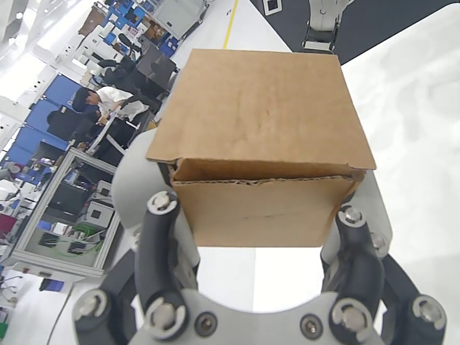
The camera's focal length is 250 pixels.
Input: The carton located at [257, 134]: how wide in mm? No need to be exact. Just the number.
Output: 87
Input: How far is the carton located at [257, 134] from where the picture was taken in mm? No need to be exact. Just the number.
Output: 101
